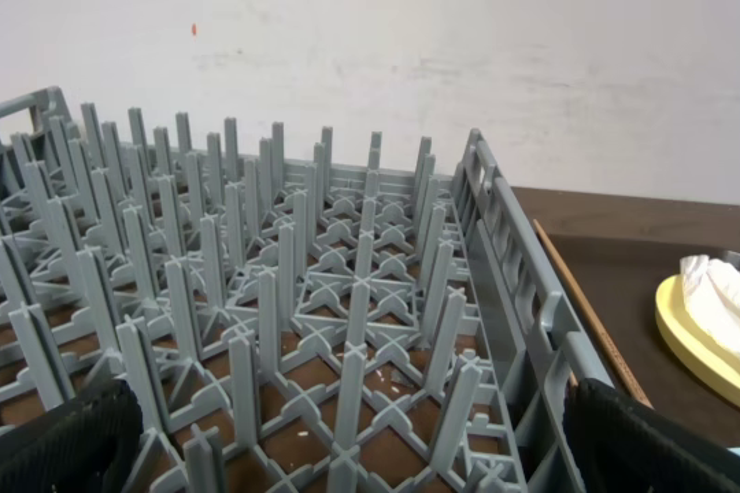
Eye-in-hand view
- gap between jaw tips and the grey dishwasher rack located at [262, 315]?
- roughly 17.4 cm
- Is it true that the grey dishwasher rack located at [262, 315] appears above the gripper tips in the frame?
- yes
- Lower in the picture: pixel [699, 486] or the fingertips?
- pixel [699, 486]
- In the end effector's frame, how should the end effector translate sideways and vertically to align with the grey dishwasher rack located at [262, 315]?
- 5.0 cm to the left, 7.9 cm down
